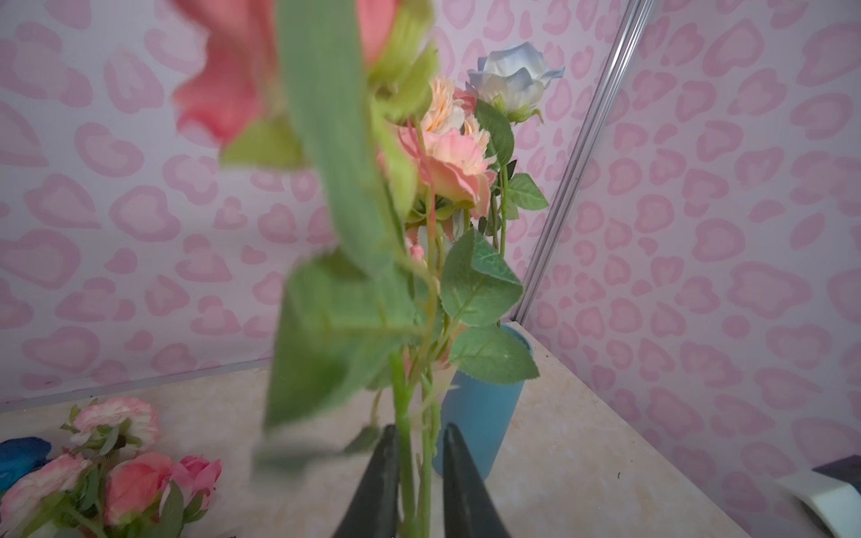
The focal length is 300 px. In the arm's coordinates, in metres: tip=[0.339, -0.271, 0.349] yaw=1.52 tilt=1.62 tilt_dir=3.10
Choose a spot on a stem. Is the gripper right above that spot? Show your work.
Stem: at (402, 393)
Going straight down, the gripper lands at: (416, 442)
Gap right in the image ≈ -0.007 m
Gap up in the image ≈ 0.004 m
Image right, in the arm's axes = (cos(yaw), sin(yaw)) = (cos(1.52), sin(1.52)) = (0.051, 0.999)
Image up, in the arm's axes = (-sin(yaw), cos(yaw)) = (-0.999, 0.051)
Move = gap right × image right + gap up × image up = -0.007 × (0.051, 0.999) + 0.004 × (-0.999, 0.051) = (-0.004, -0.007) m
New position = tip + move = (0.339, -0.271) + (-0.004, -0.007) = (0.335, -0.278) m
Length of the move = √((-0.004)² + (-0.007)²) = 0.008 m
Lined up (within 0.02 m)? 0.008 < 0.02, so yes
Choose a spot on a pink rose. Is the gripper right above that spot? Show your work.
Pink rose: at (139, 477)
Going straight down, the gripper lands at: (416, 442)
Gap right in the image ≈ -0.239 m
Gap up in the image ≈ 0.147 m, ignoring height (the point only appears below the landing spot because of the viewpoint)
Image right, in the arm's axes = (cos(yaw), sin(yaw)) = (cos(1.52), sin(1.52)) = (0.051, 0.999)
Image up, in the arm's axes = (-sin(yaw), cos(yaw)) = (-0.999, 0.051)
Move = gap right × image right + gap up × image up = -0.239 × (0.051, 0.999) + 0.147 × (-0.999, 0.051) = (-0.159, -0.231) m
New position = tip + move = (0.339, -0.271) + (-0.159, -0.231) = (0.180, -0.502) m
Length of the move = √((-0.159)² + (-0.231)²) = 0.280 m
Lined up (within 0.02 m)? 0.280 ≥ 0.02, so no
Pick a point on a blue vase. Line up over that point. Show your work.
Blue vase: at (480, 406)
Going straight down, the gripper lands at: (416, 442)
Gap right in the image ≈ 0.120 m
Gap up in the image ≈ 0.205 m
Image right, in the arm's axes = (cos(yaw), sin(yaw)) = (cos(1.52), sin(1.52)) = (0.051, 0.999)
Image up, in the arm's axes = (-sin(yaw), cos(yaw)) = (-0.999, 0.051)
Move = gap right × image right + gap up × image up = 0.120 × (0.051, 0.999) + 0.205 × (-0.999, 0.051) = (-0.199, 0.130) m
New position = tip + move = (0.339, -0.271) + (-0.199, 0.130) = (0.140, -0.141) m
Length of the move = √((-0.199)² + 0.130²) = 0.238 m
Lined up already (within 0.02 m)? 0.238 ≥ 0.02, so no
